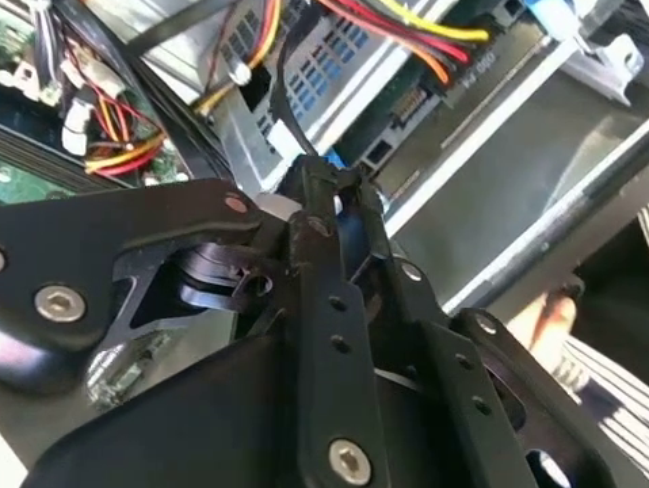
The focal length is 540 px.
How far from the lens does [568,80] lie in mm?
222

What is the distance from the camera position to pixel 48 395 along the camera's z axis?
0.067 metres

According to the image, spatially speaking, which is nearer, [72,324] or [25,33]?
[72,324]

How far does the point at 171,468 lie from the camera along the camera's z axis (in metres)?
0.060

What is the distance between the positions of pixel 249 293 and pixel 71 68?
0.144m

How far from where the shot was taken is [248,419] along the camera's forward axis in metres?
0.071

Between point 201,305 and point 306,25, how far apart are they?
0.439 ft

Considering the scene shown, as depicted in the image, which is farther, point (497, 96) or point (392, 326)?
point (497, 96)

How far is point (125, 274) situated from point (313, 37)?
14.0 cm

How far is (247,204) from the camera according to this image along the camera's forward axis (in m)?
0.114

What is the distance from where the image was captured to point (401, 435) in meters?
0.081

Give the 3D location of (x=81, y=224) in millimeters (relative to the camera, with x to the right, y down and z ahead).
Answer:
(-38, -3, 82)

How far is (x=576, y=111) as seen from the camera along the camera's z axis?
21.6cm

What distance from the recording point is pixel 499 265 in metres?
0.198

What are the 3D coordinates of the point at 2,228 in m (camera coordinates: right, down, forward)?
(-0.045, -0.002, 0.073)

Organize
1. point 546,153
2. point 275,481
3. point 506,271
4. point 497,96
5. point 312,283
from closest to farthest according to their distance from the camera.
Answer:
1. point 275,481
2. point 312,283
3. point 497,96
4. point 506,271
5. point 546,153

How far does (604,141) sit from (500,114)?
2.33 inches
